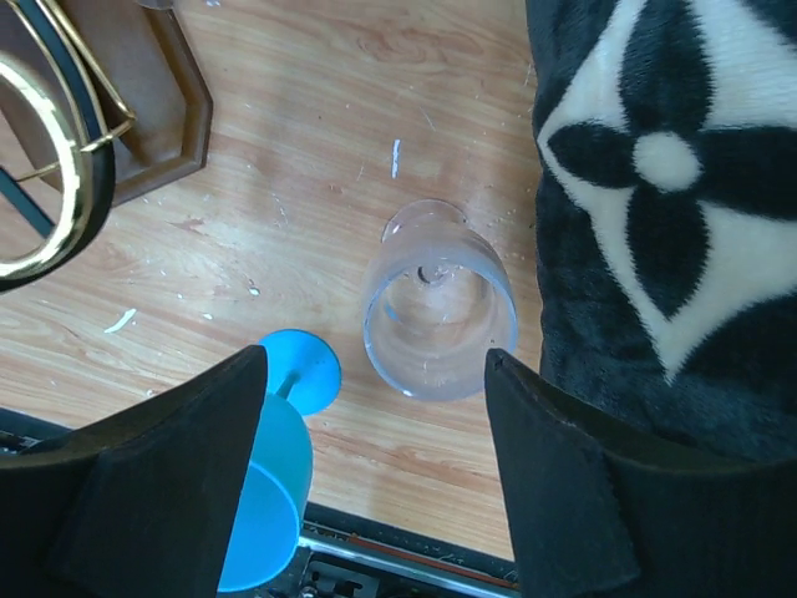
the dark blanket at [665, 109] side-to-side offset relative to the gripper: right by 9 cm
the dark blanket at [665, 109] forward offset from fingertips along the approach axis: 6 cm
